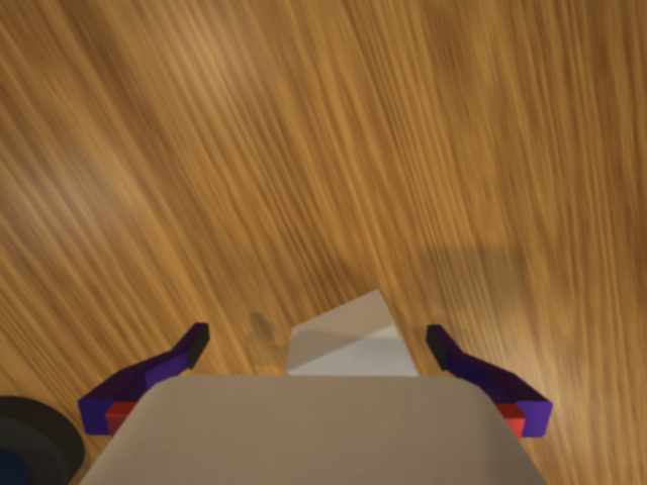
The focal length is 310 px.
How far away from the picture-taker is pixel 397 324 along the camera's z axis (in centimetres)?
21.4

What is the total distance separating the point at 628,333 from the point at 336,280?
21.0cm

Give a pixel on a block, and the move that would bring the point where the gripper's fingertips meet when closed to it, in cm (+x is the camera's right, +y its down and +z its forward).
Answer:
(351, 343), offset (1.7, 0.9, 0.9)

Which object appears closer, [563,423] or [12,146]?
[12,146]

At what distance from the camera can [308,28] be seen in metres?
0.163

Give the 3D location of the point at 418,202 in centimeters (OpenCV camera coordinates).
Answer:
(5.8, -2.4, 19.0)

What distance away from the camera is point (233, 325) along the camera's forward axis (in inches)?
8.39

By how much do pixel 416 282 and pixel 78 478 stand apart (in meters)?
0.309

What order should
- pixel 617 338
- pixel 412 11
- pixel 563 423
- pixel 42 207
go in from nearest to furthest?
pixel 412 11 → pixel 42 207 → pixel 617 338 → pixel 563 423

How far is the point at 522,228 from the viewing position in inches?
7.71

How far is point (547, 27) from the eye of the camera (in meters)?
0.165

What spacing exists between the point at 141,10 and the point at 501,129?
20.4cm

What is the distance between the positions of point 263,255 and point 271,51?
0.378 ft

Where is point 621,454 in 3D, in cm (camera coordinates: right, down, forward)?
(23.9, 17.0, 25.1)

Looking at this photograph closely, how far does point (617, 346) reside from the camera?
0.222 meters

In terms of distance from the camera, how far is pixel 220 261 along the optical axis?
0.200 m

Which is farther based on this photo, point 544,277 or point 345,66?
point 544,277

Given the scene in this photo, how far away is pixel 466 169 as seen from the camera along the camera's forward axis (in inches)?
7.28
